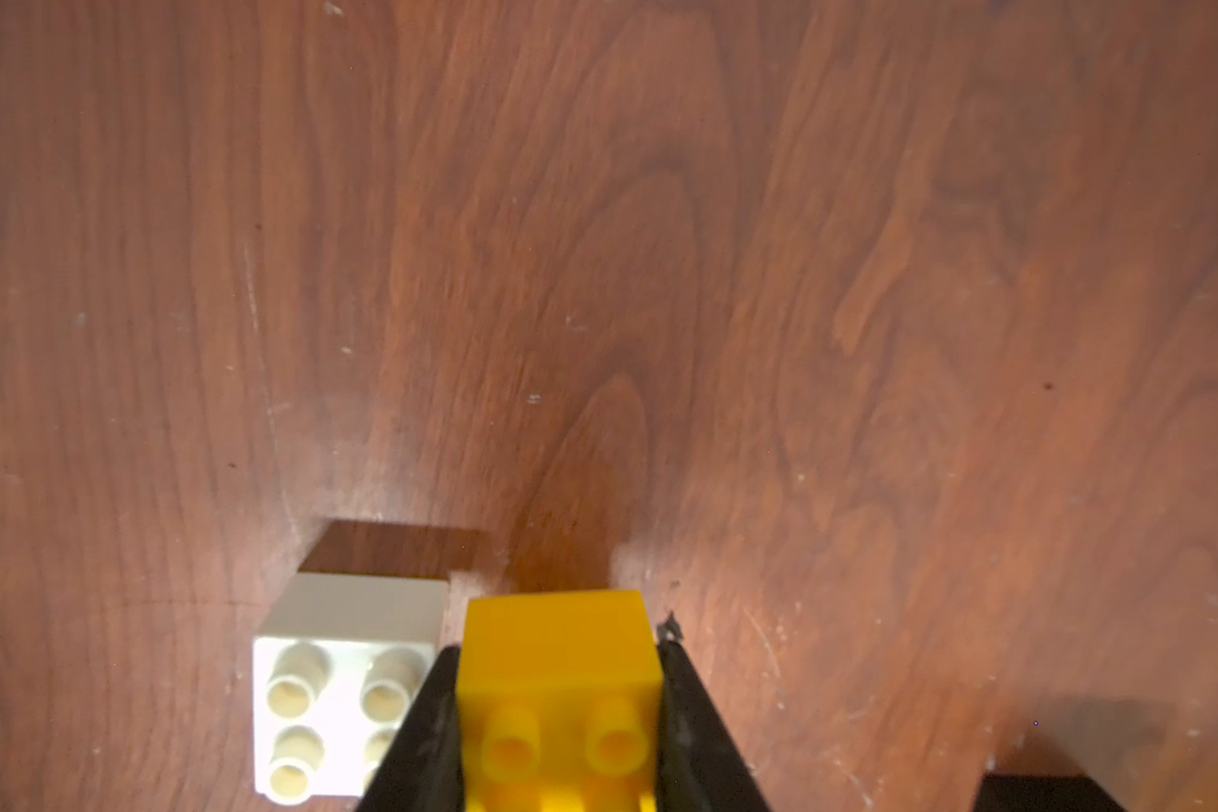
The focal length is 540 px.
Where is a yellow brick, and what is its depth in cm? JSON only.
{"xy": [558, 689], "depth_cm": 7.6}
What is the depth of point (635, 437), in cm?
11.0
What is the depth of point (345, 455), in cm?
10.4
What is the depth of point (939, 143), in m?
0.104
